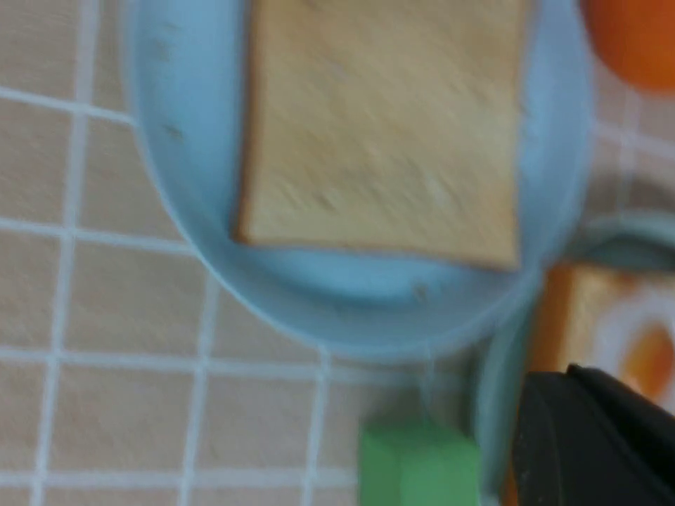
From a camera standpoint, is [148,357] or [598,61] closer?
[148,357]

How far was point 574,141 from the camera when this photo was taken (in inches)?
10.77

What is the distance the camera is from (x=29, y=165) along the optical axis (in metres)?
0.201

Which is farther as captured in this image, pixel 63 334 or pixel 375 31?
pixel 375 31

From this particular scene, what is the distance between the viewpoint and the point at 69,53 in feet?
0.675

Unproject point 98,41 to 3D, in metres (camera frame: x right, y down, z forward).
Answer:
(-0.079, -0.070, 0.210)

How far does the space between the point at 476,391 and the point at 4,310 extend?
0.592 feet

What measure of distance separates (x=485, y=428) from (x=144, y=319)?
15.0cm

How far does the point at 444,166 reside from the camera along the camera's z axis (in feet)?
0.810

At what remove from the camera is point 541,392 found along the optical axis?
0.350ft

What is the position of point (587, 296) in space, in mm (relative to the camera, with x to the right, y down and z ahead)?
(100, 17, 259)

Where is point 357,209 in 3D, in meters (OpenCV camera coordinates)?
(0.007, -0.016, 0.232)

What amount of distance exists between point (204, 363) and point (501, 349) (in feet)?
0.394

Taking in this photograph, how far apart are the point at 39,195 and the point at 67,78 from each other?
3.9 centimetres

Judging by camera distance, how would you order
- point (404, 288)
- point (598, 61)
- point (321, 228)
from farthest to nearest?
point (598, 61)
point (404, 288)
point (321, 228)

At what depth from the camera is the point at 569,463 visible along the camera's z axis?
89 mm

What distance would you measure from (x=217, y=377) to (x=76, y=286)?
5.9cm

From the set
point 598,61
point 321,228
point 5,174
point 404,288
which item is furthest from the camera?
point 598,61

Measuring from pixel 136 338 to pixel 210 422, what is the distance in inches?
1.62

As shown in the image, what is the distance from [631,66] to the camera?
0.932 ft

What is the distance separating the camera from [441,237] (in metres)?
0.247

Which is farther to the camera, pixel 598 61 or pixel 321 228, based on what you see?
pixel 598 61

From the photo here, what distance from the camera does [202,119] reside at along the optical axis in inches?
8.73
